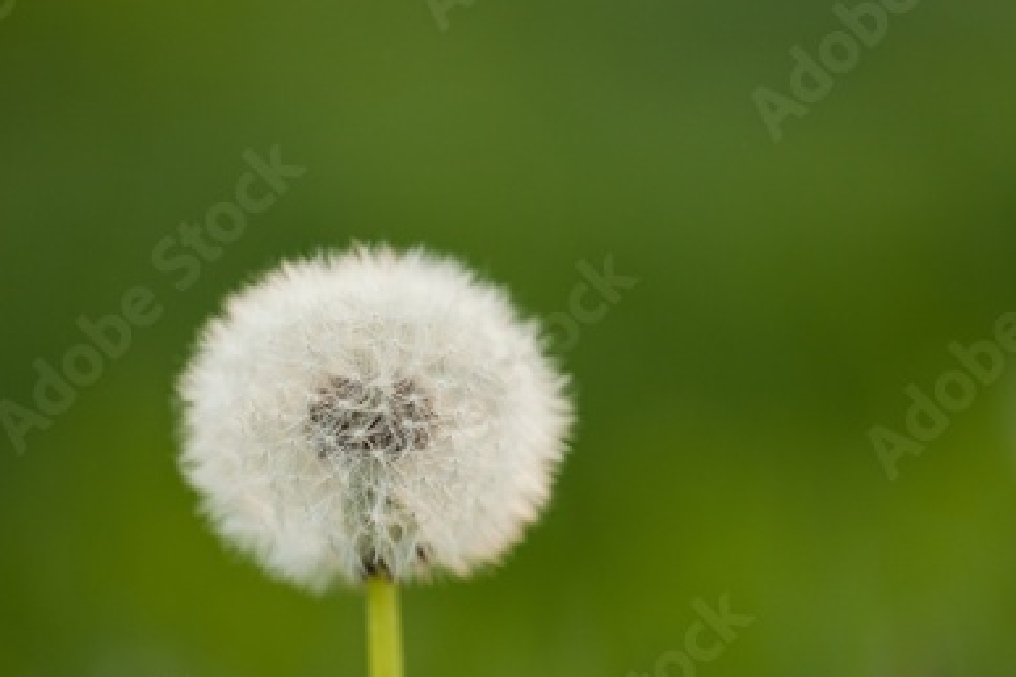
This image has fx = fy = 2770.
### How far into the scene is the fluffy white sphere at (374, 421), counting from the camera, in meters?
About 0.330 m.

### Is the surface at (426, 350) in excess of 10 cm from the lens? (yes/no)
Yes.

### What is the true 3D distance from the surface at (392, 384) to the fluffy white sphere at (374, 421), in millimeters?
About 5 mm.

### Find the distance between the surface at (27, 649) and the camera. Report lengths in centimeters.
About 49.1 cm.

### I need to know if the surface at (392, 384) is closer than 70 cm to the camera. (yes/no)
Yes.

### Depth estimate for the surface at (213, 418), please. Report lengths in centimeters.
About 33.7 cm.

